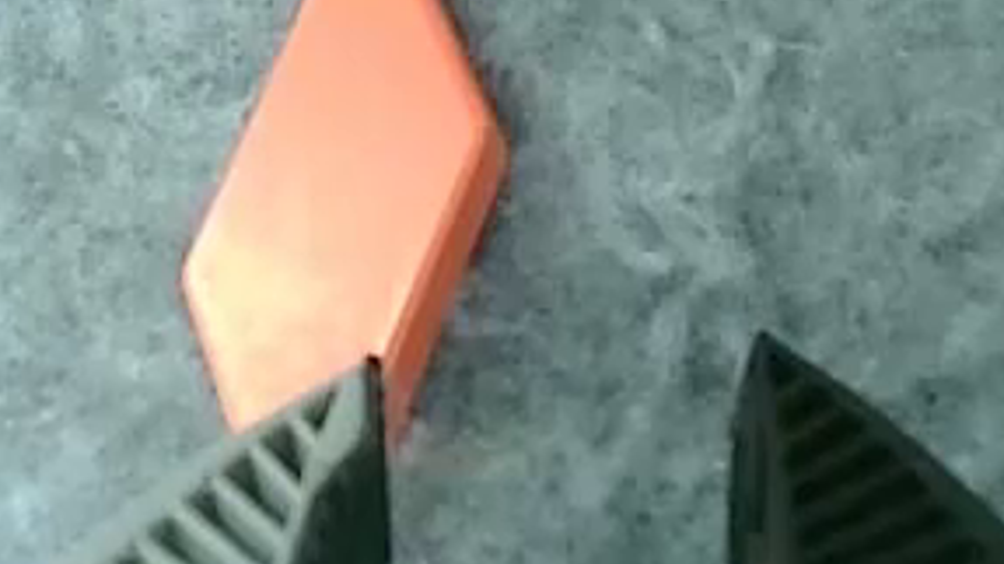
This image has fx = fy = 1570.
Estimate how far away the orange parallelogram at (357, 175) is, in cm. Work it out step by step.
Actual span ≈ 2.5 cm
Edge pixels: (244, 129), (484, 227)
Span in pixels = √((484 - 244)² + (227 - 129)²) = 259 px
Depth = focal length · actual span / span in pixels = 1570 · 2.5 / 259 = 15.2 cm
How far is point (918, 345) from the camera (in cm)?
14.0
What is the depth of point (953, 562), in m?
0.100
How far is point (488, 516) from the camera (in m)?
0.142
